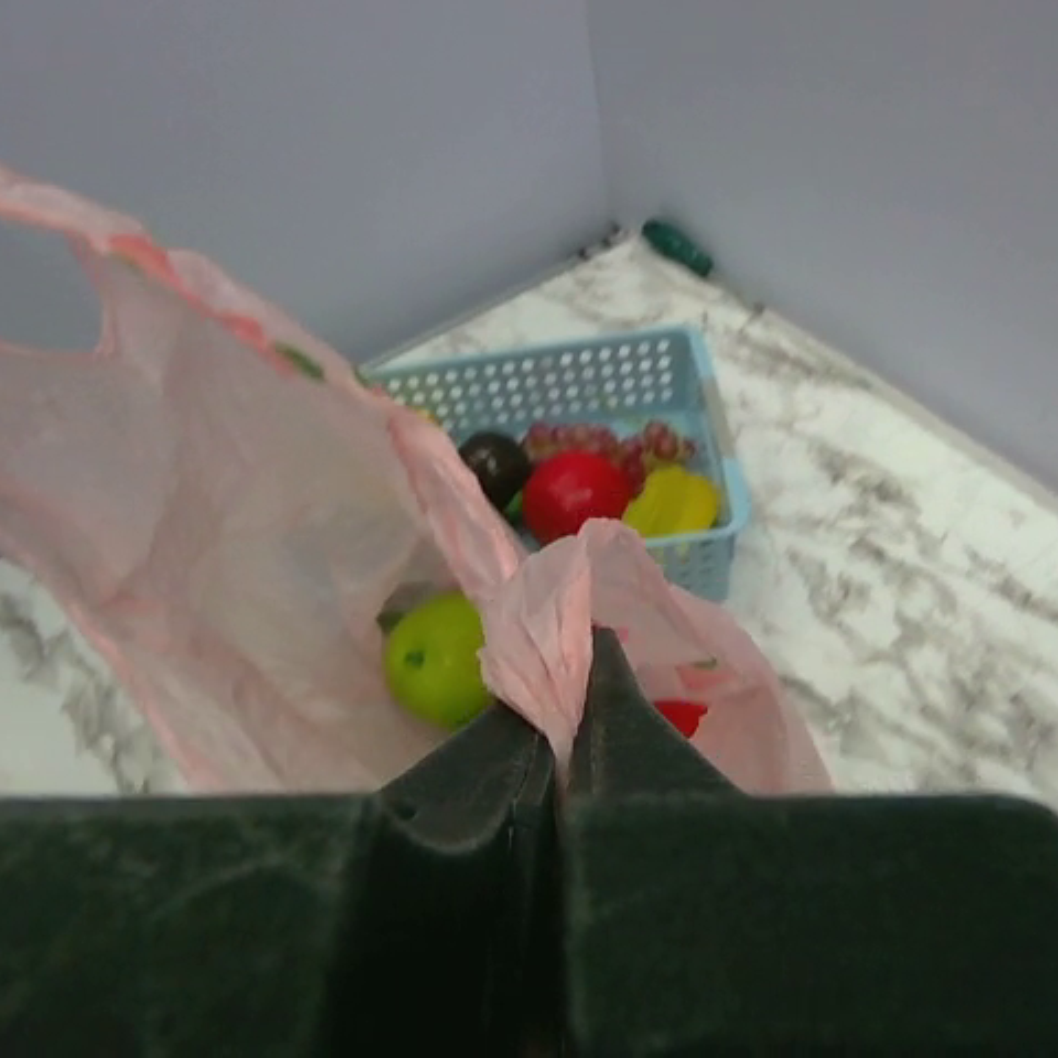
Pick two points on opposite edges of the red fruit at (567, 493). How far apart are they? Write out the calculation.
True size ≈ 7.2 cm
Endpoints: (524, 511), (622, 471)
Size in the image = √((622 − 524)² + (511 − 471)²) = 106 px
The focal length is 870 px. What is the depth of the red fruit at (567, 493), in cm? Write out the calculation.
Depth = focal length × true size ÷ size in the image = 870 × 7.2 ÷ 106 = 59.1 cm
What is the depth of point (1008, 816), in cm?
3.4
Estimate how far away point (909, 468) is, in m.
0.651
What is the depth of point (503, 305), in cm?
83.3
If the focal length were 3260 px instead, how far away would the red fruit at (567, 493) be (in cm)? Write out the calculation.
Depth = focal length × true size ÷ size in the image = 3260 × 7.2 ÷ 106 = 221.4 cm
